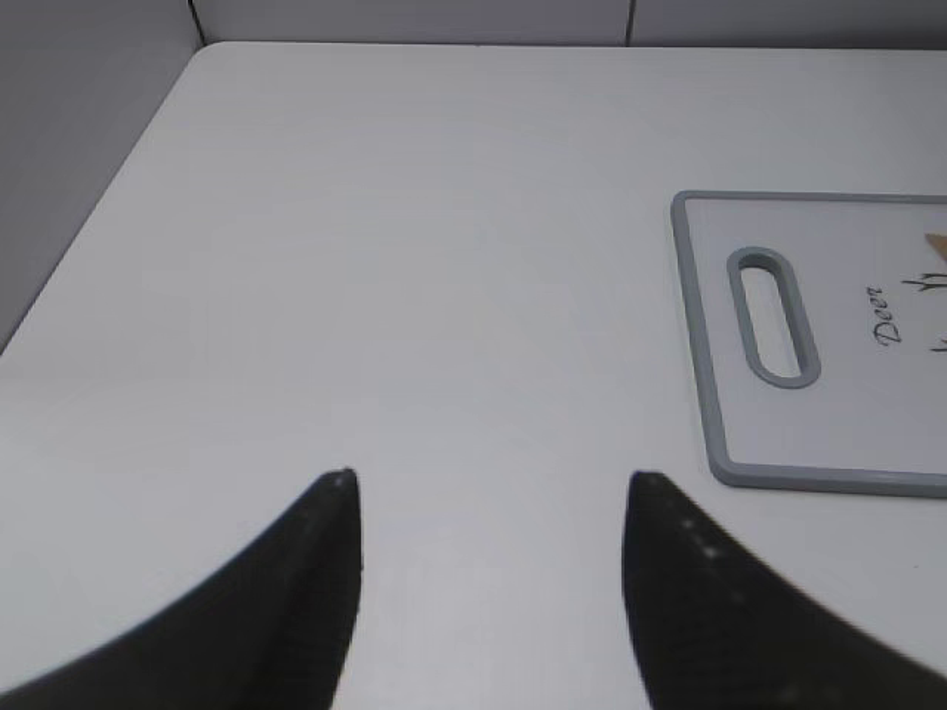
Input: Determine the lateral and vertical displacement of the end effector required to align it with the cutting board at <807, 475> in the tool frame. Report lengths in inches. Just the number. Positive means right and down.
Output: 6.2, 4.7
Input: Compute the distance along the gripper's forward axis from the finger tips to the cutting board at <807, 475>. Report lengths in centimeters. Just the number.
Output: 21.1
